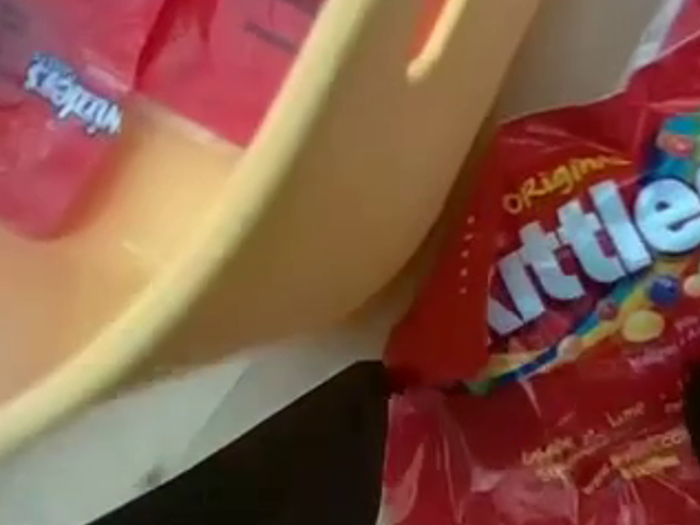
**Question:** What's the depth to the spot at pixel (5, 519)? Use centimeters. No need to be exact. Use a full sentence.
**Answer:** The distance from the camera to the spot at pixel (5, 519) is 14 centimeters.

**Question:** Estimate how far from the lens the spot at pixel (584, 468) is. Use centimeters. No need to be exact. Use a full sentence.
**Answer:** The depth of the spot at pixel (584, 468) is 10 centimeters.

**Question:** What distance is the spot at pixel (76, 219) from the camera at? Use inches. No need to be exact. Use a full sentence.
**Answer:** Looking through the camera, the spot at pixel (76, 219) is about 5 inches away.

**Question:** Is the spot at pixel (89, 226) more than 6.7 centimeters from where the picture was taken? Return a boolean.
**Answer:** true

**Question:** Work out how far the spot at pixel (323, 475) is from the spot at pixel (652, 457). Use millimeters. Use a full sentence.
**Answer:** The estimated distance from the spot at pixel (652, 457) to the spot at pixel (323, 475) is 46 millimeters.

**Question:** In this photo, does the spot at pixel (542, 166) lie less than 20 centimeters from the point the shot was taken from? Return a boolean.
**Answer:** true

